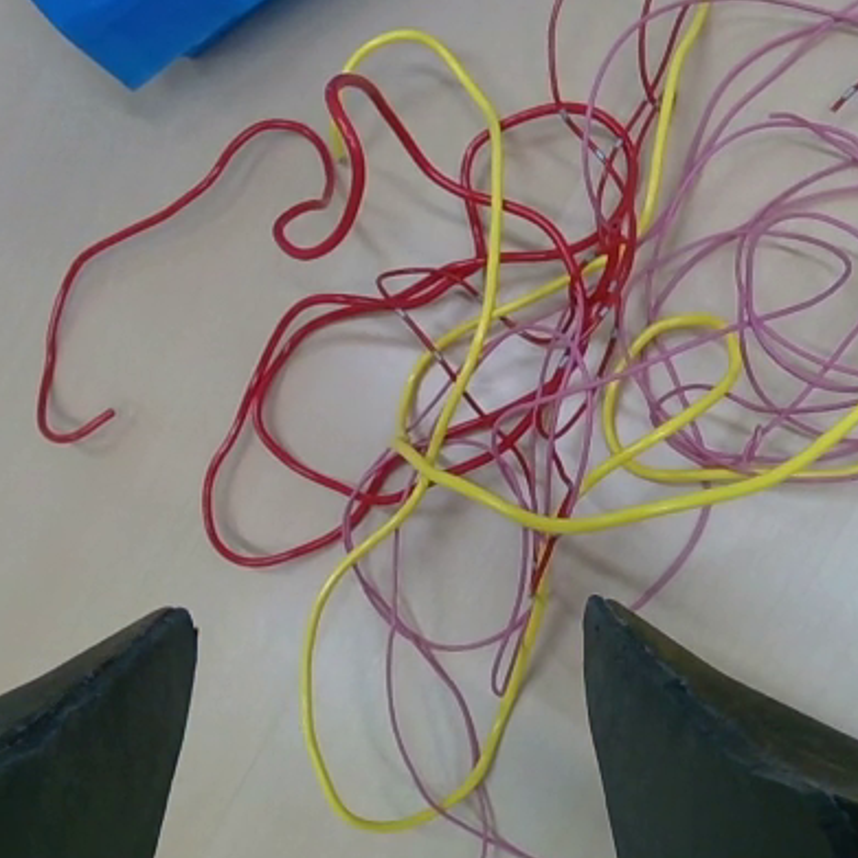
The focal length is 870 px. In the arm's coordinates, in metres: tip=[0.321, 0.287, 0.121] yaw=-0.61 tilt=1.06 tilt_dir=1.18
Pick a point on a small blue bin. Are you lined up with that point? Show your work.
Small blue bin: at (137, 23)
Going straight down, the gripper lands at: (523, 627)
Offset right in the picture ≈ -0.087 m
Offset up in the picture ≈ 0.163 m
Picture right, in the arm's axes = (cos(yaw), sin(yaw)) = (cos(-0.61), sin(-0.61)) = (0.820, -0.573)
Picture up, in the arm's axes = (-sin(yaw), cos(yaw)) = (0.573, 0.820)
Move = offset right × picture right + offset up × picture up = -0.087 × (0.820, -0.573) + 0.163 × (0.573, 0.820) = (0.022, 0.184) m
New position = tip + move = (0.321, 0.287) + (0.022, 0.184) = (0.343, 0.471) m
Distance to move = √(0.022² + 0.184²) = 0.185 m
Lined up (within 0.02 m)? 0.185 ≥ 0.02, so no
